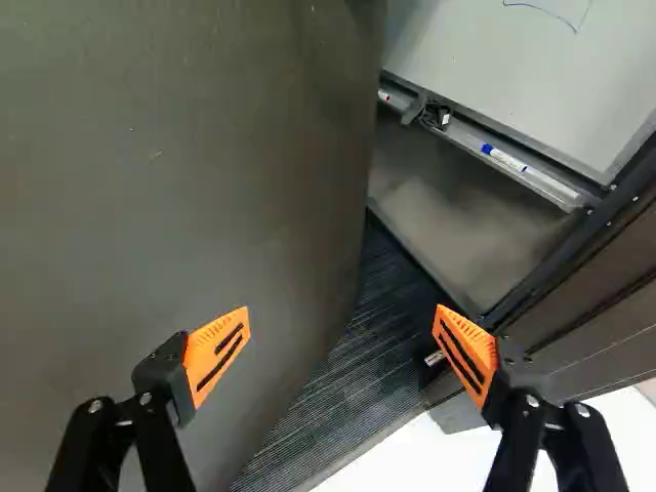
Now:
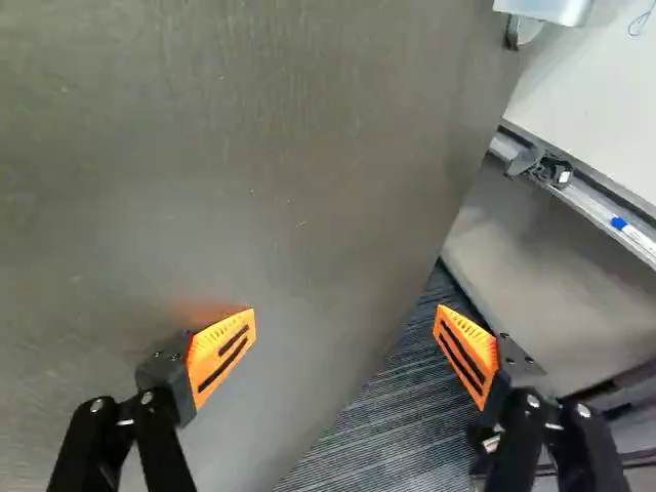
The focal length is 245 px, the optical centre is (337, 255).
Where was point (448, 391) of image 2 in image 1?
[397, 328]
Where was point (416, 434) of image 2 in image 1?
[373, 369]
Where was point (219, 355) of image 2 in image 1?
moved
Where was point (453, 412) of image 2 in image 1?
[402, 344]
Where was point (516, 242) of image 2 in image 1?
[432, 189]
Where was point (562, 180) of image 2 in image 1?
[444, 122]
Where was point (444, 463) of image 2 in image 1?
[398, 387]
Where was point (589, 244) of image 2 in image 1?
[482, 177]
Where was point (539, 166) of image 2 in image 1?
[426, 113]
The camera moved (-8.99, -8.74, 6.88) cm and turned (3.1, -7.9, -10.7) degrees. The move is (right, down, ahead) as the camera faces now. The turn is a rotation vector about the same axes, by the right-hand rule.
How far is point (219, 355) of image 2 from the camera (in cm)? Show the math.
In image 1: it moved, so can't triangulate
Estimated depth ≈ 14.7 cm
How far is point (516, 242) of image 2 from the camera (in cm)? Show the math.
In image 1: (432, 189)
Lens distortion: small
Without the rotation = (432, 189) rotated by (-3.1, 7.9, 10.7) degrees = (482, 222)
Disparity in x = 482 - 516 = -34 px
Pixels from centre = 482 - 337 = 145 px
Depth = (focal length · move right - pixels from centre · move ahead) / disparity = (245 · (-8.99) - 145 · 6.88) / (-34) = (-2202.55 - 997.6) / (-34) = -3200.15 / (-34) = 94.1 cm
